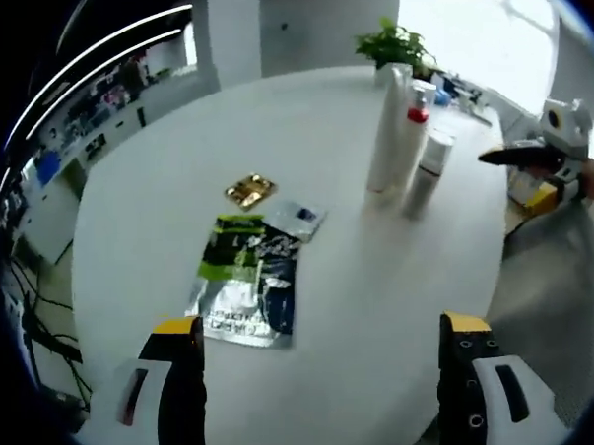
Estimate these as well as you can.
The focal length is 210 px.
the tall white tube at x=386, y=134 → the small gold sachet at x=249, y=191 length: 20.5 cm
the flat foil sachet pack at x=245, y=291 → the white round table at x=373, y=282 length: 13.3 cm
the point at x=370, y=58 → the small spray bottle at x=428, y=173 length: 88.3 cm
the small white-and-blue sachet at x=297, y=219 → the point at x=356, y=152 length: 19.4 cm
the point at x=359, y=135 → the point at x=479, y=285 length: 36.3 cm
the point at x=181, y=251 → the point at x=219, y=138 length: 31.0 cm
